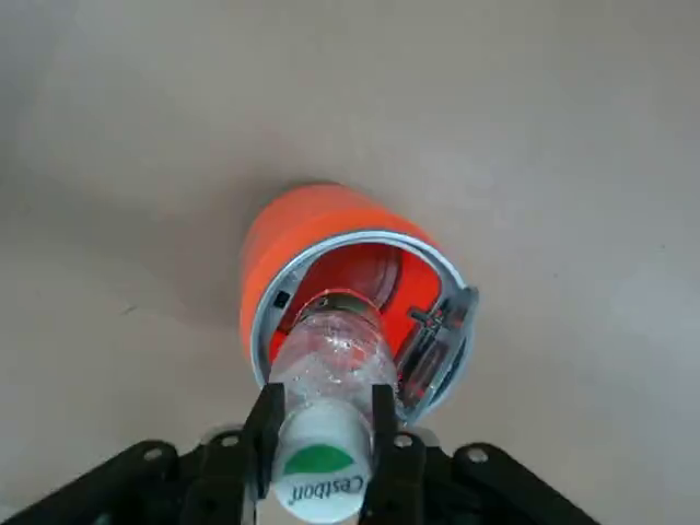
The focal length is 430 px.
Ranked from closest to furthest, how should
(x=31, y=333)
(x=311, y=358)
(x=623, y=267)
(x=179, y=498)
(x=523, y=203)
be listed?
(x=179, y=498) < (x=311, y=358) < (x=31, y=333) < (x=523, y=203) < (x=623, y=267)

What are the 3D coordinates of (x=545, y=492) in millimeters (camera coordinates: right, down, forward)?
(41, 48, 89)

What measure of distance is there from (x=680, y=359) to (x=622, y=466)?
20.7 cm

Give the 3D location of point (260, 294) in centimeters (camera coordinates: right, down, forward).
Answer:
(-5.9, 1.7, 27.6)

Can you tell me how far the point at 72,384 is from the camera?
474mm

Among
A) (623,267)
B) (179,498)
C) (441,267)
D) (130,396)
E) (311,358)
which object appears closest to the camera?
(179,498)

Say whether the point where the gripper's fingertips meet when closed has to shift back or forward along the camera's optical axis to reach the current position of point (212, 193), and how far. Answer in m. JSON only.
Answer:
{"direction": "forward", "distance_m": 0.294}

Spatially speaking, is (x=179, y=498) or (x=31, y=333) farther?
(x=31, y=333)

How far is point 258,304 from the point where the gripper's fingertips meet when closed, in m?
0.133

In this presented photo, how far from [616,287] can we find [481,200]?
0.255 metres

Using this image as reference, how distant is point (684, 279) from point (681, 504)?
466mm

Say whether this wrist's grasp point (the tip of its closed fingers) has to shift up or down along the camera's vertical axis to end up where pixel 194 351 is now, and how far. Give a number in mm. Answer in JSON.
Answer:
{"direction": "down", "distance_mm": 47}

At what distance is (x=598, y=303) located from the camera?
60.0cm

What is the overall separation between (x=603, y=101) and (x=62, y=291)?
65.8cm

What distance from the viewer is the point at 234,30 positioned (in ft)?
1.349

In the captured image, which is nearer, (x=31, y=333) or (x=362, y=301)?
(x=362, y=301)

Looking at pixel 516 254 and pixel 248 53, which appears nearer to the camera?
pixel 248 53

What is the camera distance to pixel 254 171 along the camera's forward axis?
45.2 cm

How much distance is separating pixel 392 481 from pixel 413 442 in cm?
2.0

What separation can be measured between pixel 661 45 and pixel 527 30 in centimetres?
17.9

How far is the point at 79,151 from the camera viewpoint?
0.412 metres

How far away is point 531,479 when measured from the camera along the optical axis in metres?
0.094

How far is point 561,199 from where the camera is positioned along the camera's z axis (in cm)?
54.1

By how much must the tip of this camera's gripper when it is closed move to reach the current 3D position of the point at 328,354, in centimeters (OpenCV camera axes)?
(-0.1, -1.6, 1.3)

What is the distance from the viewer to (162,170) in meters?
0.433

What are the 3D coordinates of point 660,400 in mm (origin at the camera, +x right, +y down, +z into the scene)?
(504, 216, 687)

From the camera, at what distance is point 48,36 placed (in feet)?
1.251
